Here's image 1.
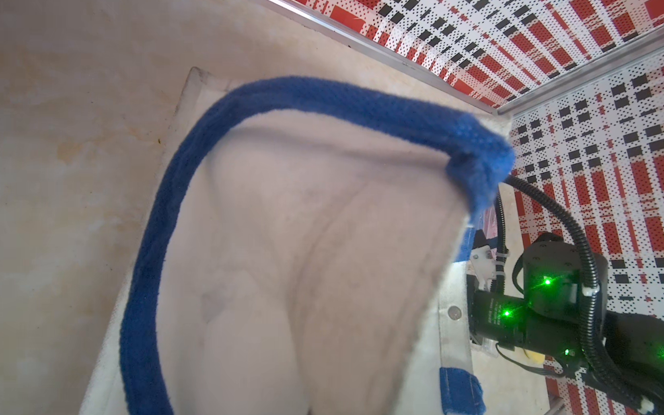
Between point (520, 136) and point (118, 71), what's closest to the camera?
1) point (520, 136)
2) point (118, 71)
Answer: 2)
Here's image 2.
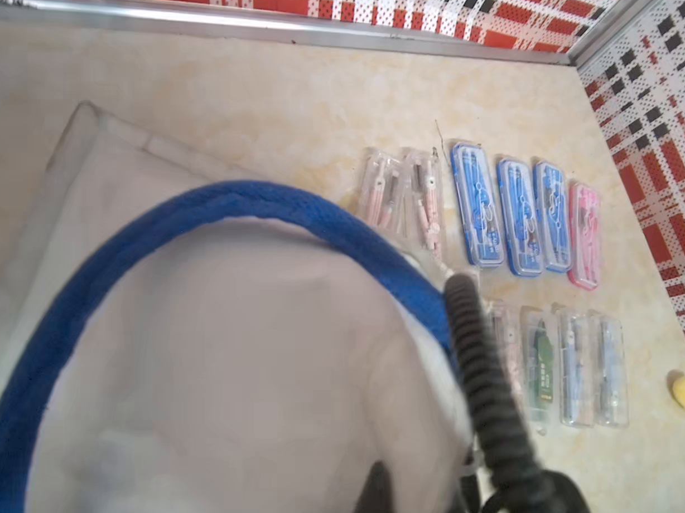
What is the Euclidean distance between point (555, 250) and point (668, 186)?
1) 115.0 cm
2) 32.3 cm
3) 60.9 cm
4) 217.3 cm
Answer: 2)
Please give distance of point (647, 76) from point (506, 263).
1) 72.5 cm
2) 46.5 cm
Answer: 2)
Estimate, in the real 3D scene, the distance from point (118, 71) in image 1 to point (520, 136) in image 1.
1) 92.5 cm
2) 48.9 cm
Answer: 1)
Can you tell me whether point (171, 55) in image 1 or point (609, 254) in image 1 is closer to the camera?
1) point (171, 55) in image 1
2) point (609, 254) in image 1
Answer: 1)
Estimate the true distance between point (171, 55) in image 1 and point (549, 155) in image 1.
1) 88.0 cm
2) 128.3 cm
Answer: 1)
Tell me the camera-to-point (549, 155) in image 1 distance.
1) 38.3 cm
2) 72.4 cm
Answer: 2)
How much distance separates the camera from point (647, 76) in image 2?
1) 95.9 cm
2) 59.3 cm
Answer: 2)
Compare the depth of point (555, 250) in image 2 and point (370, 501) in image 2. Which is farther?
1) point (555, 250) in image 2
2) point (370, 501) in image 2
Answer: 1)
